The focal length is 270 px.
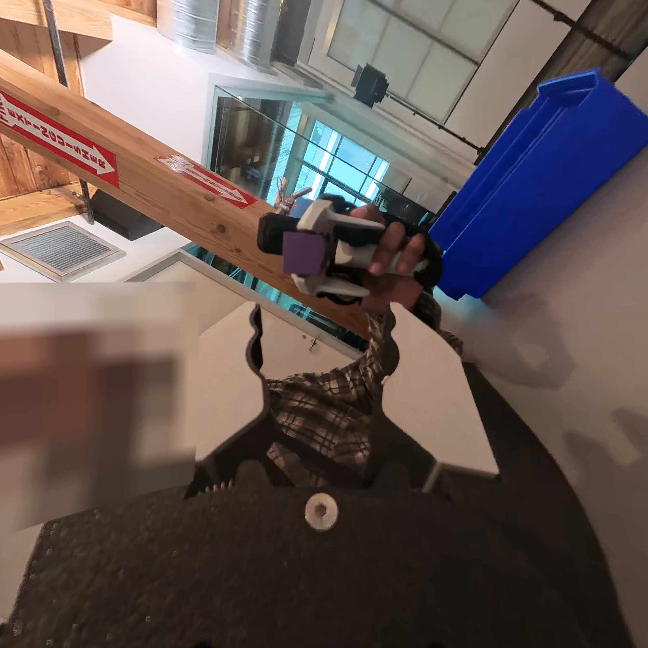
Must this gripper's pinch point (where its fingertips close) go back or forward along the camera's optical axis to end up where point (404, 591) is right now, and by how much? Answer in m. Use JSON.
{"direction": "back", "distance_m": 0.103}

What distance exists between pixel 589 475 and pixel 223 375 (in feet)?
0.878

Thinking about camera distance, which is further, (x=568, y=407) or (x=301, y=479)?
(x=301, y=479)

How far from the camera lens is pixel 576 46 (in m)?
2.890

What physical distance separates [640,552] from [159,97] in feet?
9.429

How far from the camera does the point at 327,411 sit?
1.406ft

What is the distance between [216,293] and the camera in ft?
8.154

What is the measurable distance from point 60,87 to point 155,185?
484 mm

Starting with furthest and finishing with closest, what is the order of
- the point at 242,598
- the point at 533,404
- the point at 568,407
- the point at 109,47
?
the point at 109,47 → the point at 533,404 → the point at 568,407 → the point at 242,598

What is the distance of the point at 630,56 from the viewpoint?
1842 millimetres

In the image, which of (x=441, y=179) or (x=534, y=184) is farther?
(x=441, y=179)

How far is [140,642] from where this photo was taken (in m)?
0.036

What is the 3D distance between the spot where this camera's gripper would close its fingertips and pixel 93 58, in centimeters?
308.3

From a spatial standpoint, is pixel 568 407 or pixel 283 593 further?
pixel 568 407

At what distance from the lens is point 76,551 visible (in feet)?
0.154

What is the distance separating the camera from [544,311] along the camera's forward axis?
31.8 centimetres

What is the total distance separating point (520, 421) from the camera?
0.071 m

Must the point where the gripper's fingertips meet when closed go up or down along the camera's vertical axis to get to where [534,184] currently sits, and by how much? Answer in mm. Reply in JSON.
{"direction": "up", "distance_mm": 169}

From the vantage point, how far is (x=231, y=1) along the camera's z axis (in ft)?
8.108

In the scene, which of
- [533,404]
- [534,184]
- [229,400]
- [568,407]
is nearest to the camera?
[229,400]

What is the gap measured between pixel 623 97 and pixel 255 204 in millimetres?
800

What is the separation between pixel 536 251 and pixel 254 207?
0.743 metres

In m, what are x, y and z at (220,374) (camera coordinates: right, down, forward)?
(-0.032, 0.015, 0.083)

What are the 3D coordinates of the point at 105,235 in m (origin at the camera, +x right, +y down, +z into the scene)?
(-1.822, -0.736, 2.266)

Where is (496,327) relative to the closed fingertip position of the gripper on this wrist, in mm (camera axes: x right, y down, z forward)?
(244, 14, 241)

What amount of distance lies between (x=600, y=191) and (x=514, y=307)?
167 mm

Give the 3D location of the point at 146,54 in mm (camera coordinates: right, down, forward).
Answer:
(-1215, -1847, 1863)
